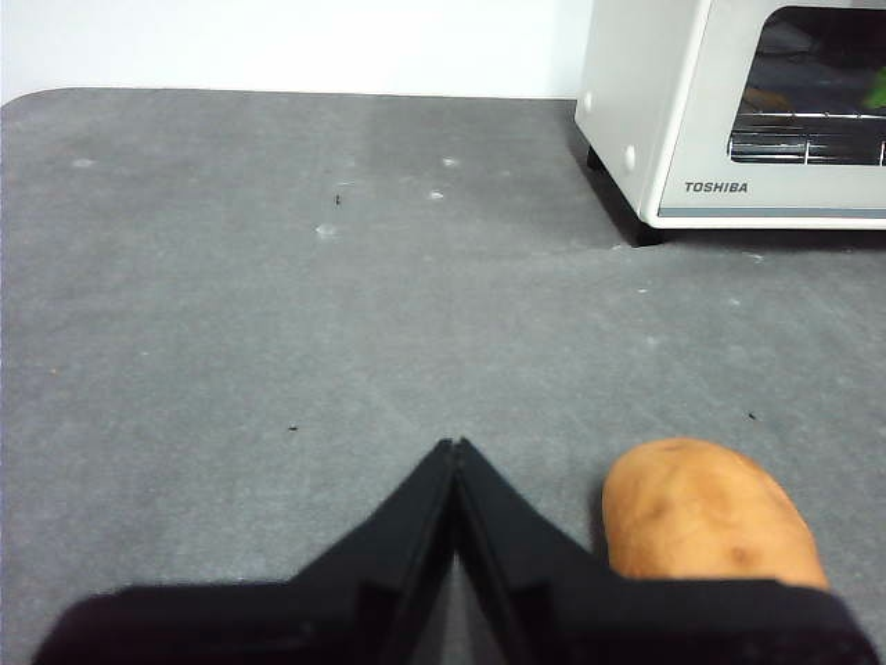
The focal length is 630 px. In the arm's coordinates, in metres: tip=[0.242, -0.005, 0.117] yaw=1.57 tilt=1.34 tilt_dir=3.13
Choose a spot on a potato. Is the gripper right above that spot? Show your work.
Potato: at (706, 511)
Where the gripper would land: below the picture
Offset right in the picture ≈ 0.076 m
Offset up in the picture ≈ 0.039 m
Picture right, in the arm's axes = (cos(yaw), sin(yaw)) = (cos(1.57), sin(1.57)) = (0.001, 1.000)
Picture up, in the arm's axes = (-sin(yaw), cos(yaw)) = (-1.000, 0.001)
Move = offset right × picture right + offset up × picture up = 0.076 × (0.001, 1.000) + 0.039 × (-1.000, 0.001) = (-0.039, 0.076) m
New position = tip + move = (0.242, -0.005) + (-0.039, 0.076) = (0.203, 0.071) m
Distance to move = √((-0.039)² + 0.076²) = 0.085 m
Lined up (within 0.02 m)? 0.085 ≥ 0.02, so no
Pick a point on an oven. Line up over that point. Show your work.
Oven: at (721, 126)
Where the gripper would land: below the picture
Offset right in the picture ≈ 0.159 m
Offset up in the picture ≈ 0.294 m
Picture right, in the arm's axes = (cos(yaw), sin(yaw)) = (cos(1.57), sin(1.57)) = (0.001, 1.000)
Picture up, in the arm's axes = (-sin(yaw), cos(yaw)) = (-1.000, 0.001)
Move = offset right × picture right + offset up × picture up = 0.159 × (0.001, 1.000) + 0.294 × (-1.000, 0.001) = (-0.294, 0.159) m
New position = tip + move = (0.242, -0.005) + (-0.294, 0.159) = (-0.052, 0.154) m
Distance to move = √((-0.294)² + 0.159²) = 0.334 m
Lined up before the move (within 0.02 m)? 0.334 ≥ 0.02, so no
